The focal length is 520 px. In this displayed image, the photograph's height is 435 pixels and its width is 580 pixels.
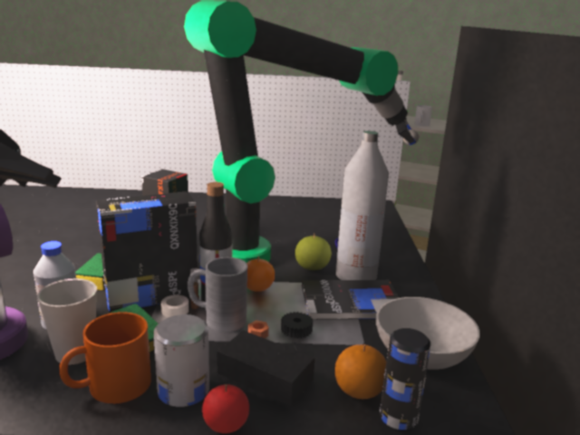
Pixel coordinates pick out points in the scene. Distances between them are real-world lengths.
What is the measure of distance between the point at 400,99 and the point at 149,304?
0.736m

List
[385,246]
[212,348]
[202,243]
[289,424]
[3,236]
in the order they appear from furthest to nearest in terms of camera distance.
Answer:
[385,246] → [202,243] → [212,348] → [3,236] → [289,424]

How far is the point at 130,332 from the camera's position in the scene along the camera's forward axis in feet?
2.588

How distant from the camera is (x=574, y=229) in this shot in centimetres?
83.2

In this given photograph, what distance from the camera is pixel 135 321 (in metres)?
0.778

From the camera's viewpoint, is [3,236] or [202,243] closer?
[3,236]

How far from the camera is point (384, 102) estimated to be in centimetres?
122.1

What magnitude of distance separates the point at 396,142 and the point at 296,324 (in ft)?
2.627

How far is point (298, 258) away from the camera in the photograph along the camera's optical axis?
111.7 cm

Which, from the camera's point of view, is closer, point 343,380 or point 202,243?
point 343,380

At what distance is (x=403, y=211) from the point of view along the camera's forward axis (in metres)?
2.724

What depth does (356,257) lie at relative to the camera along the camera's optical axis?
41.97 inches

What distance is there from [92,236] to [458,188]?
0.942 m

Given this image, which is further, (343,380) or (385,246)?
(385,246)

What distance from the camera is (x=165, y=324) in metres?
0.728

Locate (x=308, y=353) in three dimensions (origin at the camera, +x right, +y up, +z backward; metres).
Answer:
(0.031, -0.225, -0.861)

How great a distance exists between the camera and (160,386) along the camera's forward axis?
72.9 cm

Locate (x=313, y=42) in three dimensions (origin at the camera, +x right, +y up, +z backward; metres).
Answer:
(0.047, 0.355, -1.057)

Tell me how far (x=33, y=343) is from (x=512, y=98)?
1015 mm

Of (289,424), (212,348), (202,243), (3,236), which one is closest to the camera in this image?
(289,424)

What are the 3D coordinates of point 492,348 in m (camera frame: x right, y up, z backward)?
(0.438, -0.283, -1.130)

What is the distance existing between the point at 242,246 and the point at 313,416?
18.68 inches

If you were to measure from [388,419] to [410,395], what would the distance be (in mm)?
53
